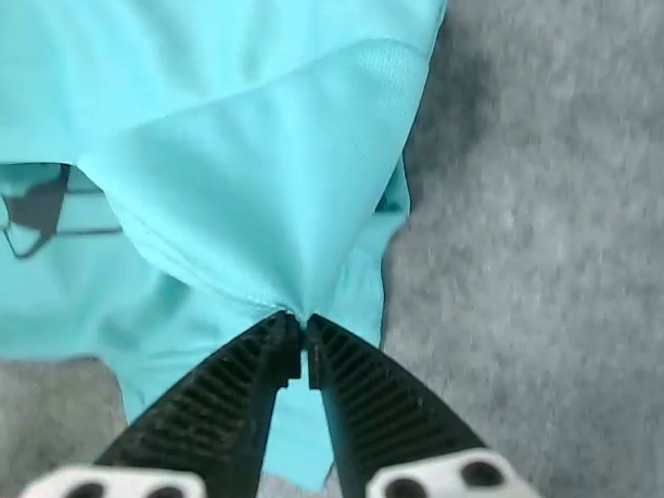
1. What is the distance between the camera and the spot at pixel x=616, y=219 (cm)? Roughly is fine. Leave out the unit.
23
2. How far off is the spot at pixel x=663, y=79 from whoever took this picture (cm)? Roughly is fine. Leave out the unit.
21
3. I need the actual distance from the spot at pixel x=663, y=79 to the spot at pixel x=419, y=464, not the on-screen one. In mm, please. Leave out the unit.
208
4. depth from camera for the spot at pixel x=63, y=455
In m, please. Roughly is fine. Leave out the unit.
0.29
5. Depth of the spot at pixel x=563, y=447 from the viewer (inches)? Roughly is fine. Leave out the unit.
11
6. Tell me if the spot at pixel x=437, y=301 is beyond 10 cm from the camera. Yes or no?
Yes
